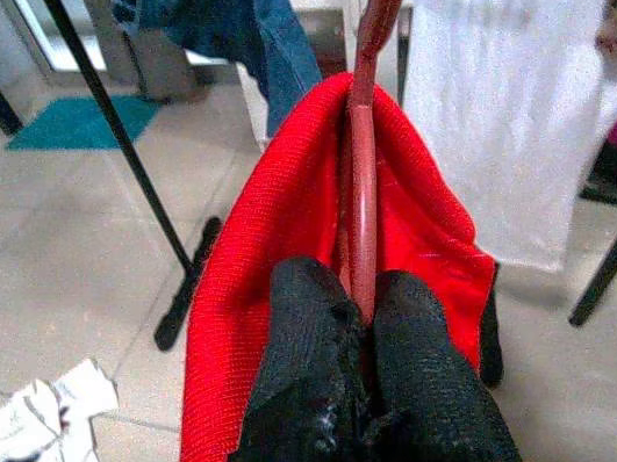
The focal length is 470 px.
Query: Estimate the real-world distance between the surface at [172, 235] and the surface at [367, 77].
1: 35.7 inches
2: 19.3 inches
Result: 1
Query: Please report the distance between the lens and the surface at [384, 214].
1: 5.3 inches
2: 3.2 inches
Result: 1
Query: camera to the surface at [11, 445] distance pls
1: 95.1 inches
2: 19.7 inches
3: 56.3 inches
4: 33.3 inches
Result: 4
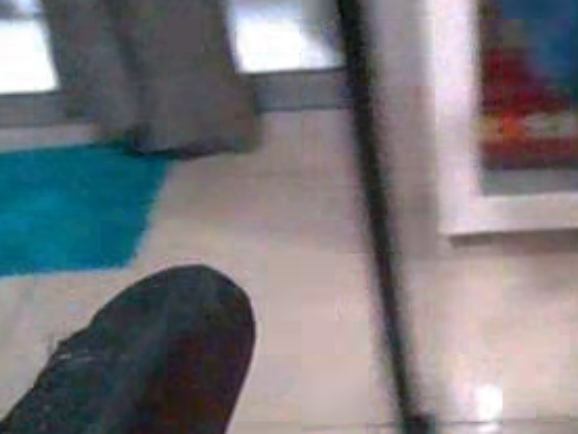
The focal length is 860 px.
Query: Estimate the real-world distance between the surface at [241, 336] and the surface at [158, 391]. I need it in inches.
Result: 0.8 inches
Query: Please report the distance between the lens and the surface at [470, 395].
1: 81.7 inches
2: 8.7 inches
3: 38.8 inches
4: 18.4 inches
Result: 3
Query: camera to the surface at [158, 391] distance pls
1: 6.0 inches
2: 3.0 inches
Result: 2
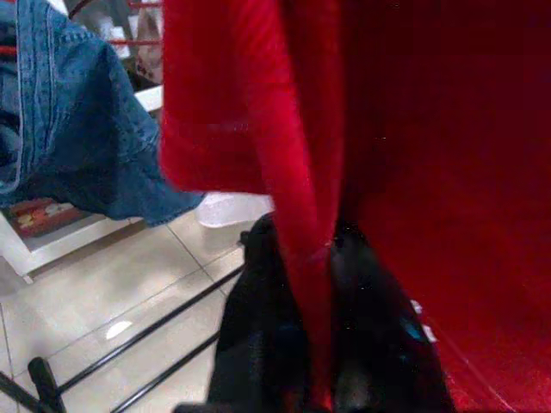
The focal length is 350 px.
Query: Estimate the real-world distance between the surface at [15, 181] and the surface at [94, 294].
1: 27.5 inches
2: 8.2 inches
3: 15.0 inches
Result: 1
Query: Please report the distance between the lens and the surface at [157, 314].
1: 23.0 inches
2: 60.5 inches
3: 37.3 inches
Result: 3
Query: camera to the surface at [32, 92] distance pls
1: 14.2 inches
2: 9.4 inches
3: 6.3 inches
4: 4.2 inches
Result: 1
